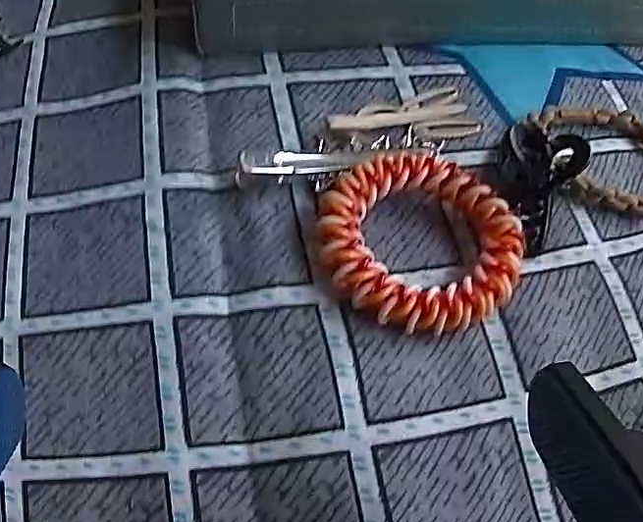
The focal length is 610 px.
nearer the camera, the black clip at (x=539, y=170) or the grey-green tray at (x=465, y=8) = The black clip
point (x=611, y=424) vs point (x=577, y=211) nearer = Point (x=611, y=424)
range to point (x=249, y=80) = 19 cm
measured distance the grey-green tray at (x=465, y=8) to the black clip at (x=539, y=170) = 7 cm
camera range to point (x=454, y=519) = 13 cm
farther from viewpoint point (x=111, y=52) vs point (x=184, y=302) = Point (x=111, y=52)
